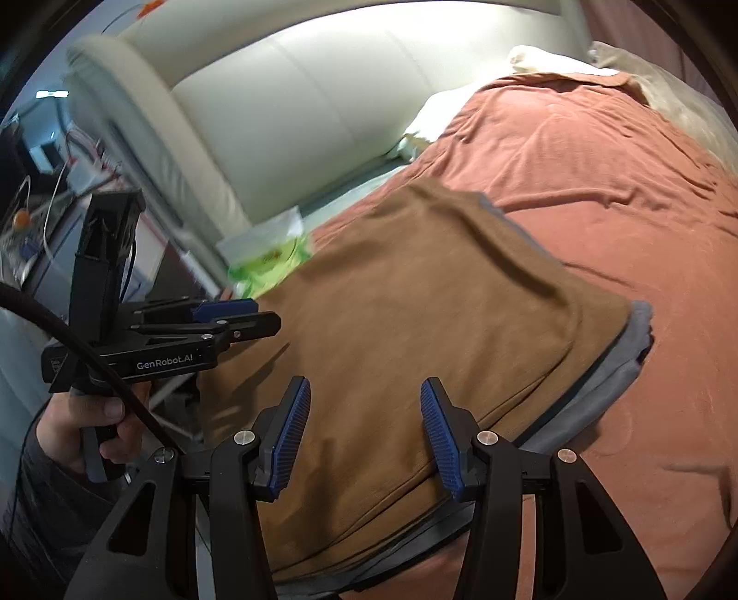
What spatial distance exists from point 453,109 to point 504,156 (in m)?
0.154

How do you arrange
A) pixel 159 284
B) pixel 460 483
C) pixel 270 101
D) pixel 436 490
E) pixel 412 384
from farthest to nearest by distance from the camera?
1. pixel 270 101
2. pixel 159 284
3. pixel 412 384
4. pixel 436 490
5. pixel 460 483

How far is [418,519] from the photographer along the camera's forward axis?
0.352 feet

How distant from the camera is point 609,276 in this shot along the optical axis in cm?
25.3

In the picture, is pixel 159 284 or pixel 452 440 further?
pixel 159 284

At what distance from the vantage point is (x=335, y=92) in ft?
1.860

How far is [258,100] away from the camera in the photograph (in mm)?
526

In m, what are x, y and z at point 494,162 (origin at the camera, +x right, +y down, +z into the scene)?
(0.210, -0.243, 0.403)

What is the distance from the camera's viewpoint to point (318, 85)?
548mm

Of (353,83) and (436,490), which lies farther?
(353,83)

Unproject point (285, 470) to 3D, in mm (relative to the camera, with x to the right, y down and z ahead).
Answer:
(-23, 45, 75)

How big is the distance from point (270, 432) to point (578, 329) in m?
0.158

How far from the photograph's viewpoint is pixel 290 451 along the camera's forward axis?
8.2 centimetres

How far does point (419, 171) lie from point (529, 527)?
1.565 ft

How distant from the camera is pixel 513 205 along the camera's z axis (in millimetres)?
367

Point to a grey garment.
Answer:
(613, 369)

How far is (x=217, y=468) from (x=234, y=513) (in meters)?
0.016

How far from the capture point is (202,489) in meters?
0.063
